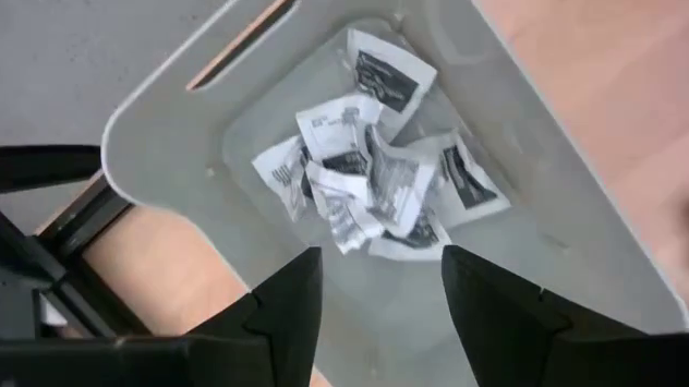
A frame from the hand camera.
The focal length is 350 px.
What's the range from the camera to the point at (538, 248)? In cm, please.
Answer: 19.4
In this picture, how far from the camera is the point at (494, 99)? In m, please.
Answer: 0.159
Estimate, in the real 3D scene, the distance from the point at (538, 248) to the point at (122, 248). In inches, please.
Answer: 9.8
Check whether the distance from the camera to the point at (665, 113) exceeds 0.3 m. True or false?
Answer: False.
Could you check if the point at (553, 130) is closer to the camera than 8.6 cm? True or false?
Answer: False.
